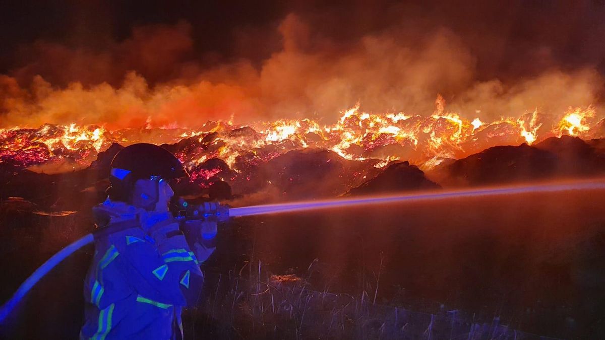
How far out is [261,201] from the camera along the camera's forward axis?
13578 millimetres

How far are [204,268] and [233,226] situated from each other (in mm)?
2542

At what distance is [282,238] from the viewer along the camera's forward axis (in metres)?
10.1

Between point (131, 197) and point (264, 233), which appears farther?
point (264, 233)

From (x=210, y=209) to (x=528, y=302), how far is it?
7393mm

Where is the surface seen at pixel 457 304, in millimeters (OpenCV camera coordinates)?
(3186, 2776, 7641)

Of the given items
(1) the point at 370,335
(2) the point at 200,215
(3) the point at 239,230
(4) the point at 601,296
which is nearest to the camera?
(2) the point at 200,215

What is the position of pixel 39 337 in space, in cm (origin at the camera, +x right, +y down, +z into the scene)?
(-324, 206, 456)

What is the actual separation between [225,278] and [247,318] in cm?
186

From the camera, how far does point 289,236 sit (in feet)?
33.3

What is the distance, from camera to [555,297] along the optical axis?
734cm

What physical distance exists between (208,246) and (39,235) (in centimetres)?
734

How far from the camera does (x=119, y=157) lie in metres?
2.50

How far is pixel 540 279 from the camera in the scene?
764 centimetres

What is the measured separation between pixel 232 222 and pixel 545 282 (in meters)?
7.67

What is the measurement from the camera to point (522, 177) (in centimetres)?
983

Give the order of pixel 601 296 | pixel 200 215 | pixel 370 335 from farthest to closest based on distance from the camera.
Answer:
pixel 601 296
pixel 370 335
pixel 200 215

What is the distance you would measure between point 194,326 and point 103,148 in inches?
667

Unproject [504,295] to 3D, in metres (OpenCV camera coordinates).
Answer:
(4.12, 2.56, 7.57)

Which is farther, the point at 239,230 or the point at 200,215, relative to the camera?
the point at 239,230

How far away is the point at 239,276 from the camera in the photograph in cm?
652

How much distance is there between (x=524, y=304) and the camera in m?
7.36

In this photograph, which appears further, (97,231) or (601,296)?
(601,296)
